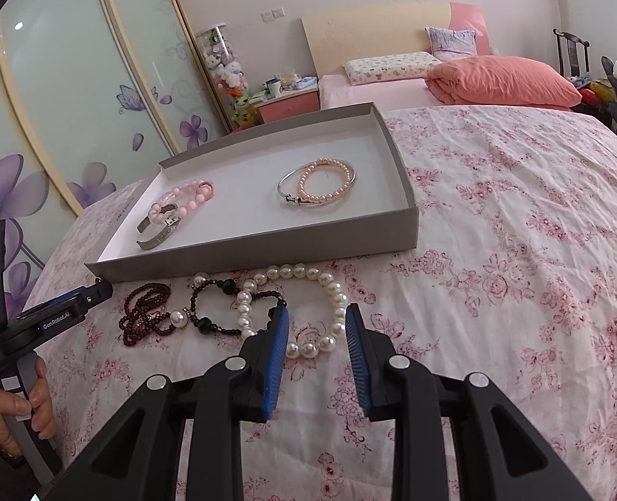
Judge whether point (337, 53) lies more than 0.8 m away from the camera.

Yes

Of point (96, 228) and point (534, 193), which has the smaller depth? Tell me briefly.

Comparing how far point (96, 228) and point (534, 193) are from the camera, the nearer is point (534, 193).

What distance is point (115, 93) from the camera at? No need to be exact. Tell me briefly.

Relative to the camera, point (115, 93) sits at a depth of 0.9 m.

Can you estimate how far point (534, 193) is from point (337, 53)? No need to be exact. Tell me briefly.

The direct distance between point (337, 53) and point (534, 193) works out to 2.0 m.

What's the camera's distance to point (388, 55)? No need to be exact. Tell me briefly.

Point (388, 55) appears at a camera distance of 1.6 m.

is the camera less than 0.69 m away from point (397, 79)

No

